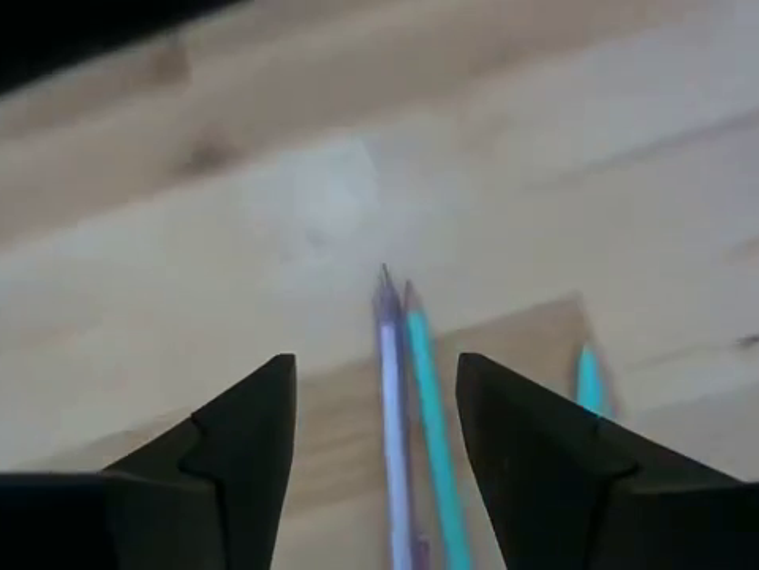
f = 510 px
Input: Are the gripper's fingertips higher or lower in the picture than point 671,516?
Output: higher
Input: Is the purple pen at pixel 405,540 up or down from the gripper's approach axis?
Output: down
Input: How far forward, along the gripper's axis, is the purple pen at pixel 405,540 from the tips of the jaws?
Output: around 43 millimeters
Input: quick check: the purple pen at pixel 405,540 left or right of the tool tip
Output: right
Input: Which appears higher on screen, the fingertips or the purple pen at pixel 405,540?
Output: the fingertips
